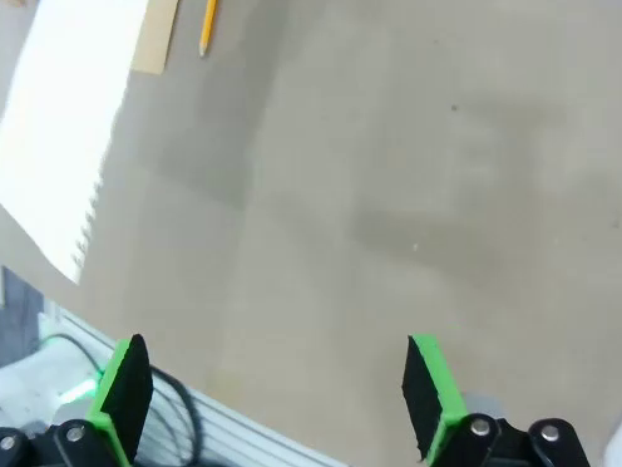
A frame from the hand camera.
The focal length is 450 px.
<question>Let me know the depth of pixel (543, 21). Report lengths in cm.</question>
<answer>Maybe 28.6 cm.</answer>
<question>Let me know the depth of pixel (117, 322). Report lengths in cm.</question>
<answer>Maybe 51.5 cm.</answer>
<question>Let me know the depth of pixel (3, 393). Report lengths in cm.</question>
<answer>Maybe 60.0 cm.</answer>
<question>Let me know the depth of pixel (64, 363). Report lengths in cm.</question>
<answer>Maybe 73.8 cm.</answer>
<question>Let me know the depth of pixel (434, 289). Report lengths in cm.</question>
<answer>Maybe 35.4 cm.</answer>
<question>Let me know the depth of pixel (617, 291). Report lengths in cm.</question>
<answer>Maybe 29.3 cm.</answer>
